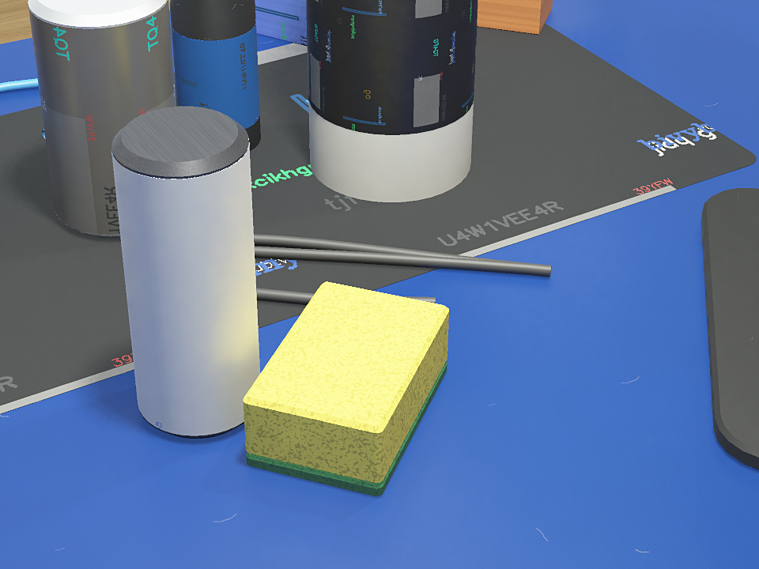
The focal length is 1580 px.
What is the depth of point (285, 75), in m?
0.948
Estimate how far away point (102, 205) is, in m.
0.781
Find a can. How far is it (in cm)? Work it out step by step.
Location: (188, 267)
Endpoints: (177, 107), (204, 438)
Span in pixels = √((204 − 177)² + (438 − 107)²) = 332 px
Physical span ≈ 13.9 cm
Distance from the camera = focal length × physical span ÷ span in pixels = 1580 × 13.9 ÷ 332 = 66.2 cm
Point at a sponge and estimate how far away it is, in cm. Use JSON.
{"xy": [347, 388], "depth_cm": 63.8}
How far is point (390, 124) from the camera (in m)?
0.801
